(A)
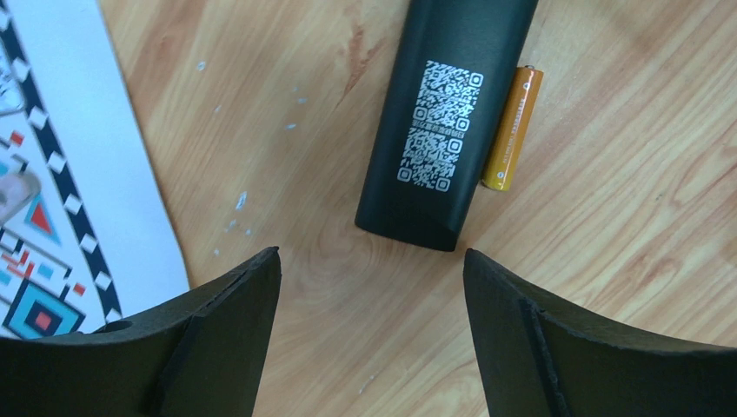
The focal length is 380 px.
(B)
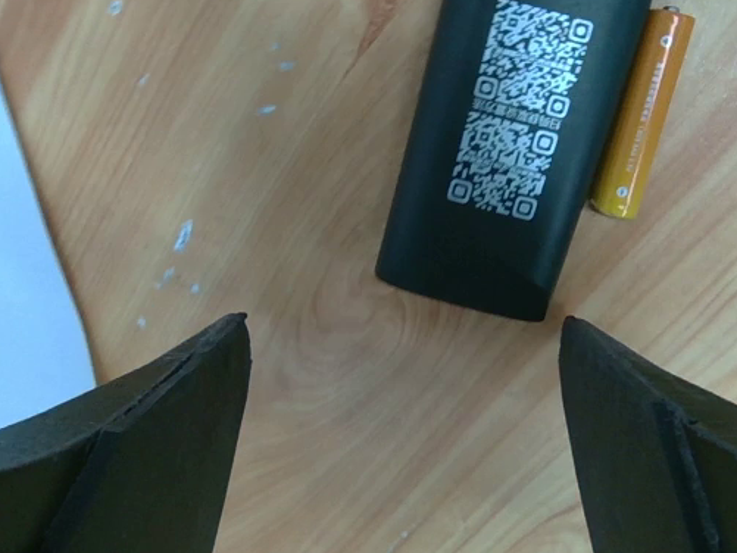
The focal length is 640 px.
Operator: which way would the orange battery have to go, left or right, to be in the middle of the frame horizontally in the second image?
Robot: left
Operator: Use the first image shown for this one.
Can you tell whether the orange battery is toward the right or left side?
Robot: right
